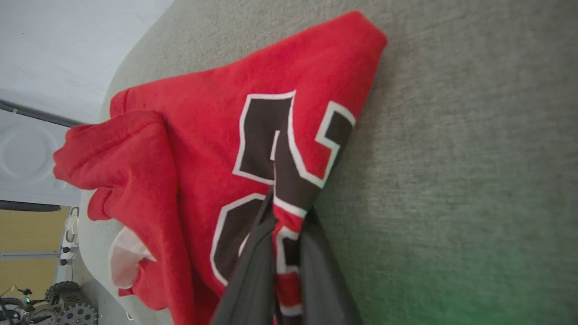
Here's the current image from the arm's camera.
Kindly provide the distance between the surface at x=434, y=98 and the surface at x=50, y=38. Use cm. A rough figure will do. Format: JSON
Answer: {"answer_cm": 99}
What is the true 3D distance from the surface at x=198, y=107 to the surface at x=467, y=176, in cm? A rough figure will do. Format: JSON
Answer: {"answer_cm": 14}
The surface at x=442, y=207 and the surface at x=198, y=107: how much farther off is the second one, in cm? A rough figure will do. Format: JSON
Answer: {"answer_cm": 7}
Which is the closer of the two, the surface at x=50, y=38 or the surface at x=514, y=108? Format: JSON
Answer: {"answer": "surface at x=514, y=108"}
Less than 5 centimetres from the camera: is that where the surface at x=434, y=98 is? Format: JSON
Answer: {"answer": false}
